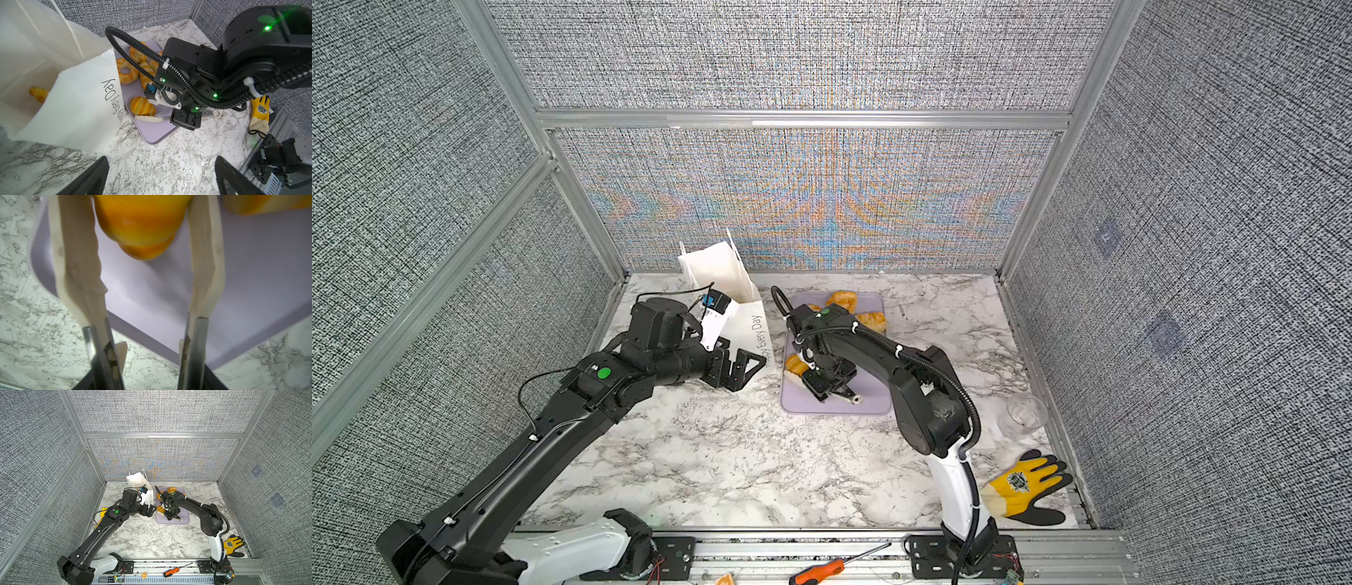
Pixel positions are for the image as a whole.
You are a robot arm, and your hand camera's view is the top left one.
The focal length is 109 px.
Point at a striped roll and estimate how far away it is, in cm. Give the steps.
Position in the image: (141, 106)
Edges: (129, 106), (154, 106)
Apparent size = 154 − 129 = 25 px
Physical size ≈ 8.2 cm
Distance = focal length × physical size ÷ apparent size = 109 × 8.2 ÷ 25 = 35.8 cm
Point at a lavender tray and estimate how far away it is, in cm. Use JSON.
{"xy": [151, 135], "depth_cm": 35.6}
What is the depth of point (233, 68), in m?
0.13
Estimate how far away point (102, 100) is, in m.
0.17
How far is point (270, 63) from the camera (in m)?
0.10
